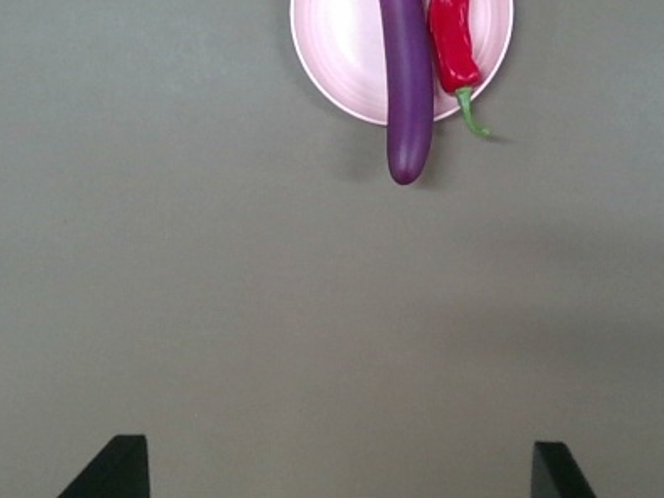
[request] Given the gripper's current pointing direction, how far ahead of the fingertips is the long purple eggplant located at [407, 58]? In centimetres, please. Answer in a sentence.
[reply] Only counting the approach direction, the long purple eggplant located at [407, 58] is forward of the fingertip plane by 40.6 centimetres.
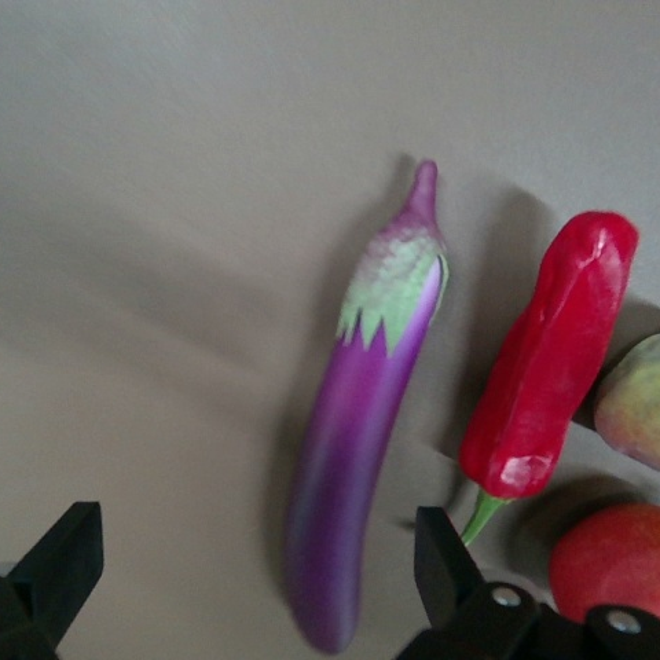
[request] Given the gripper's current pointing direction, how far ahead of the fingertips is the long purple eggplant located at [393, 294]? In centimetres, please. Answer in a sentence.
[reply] Only counting the approach direction, the long purple eggplant located at [393, 294] is forward of the fingertip plane by 5.3 centimetres.
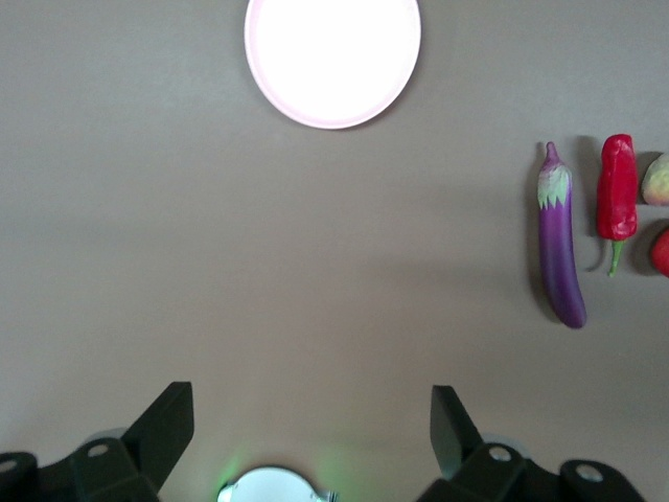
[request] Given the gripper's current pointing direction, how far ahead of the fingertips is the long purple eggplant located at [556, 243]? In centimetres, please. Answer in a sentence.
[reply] Only counting the approach direction, the long purple eggplant located at [556, 243] is forward of the fingertip plane by 34.5 centimetres.
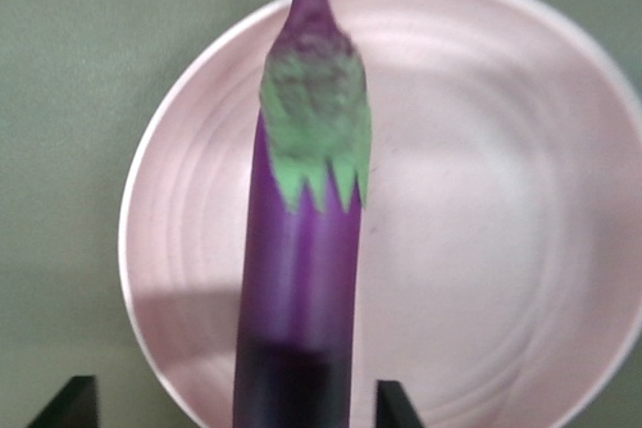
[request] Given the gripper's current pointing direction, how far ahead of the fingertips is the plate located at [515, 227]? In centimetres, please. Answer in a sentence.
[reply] Only counting the approach direction, the plate located at [515, 227] is forward of the fingertip plane by 3.7 centimetres.
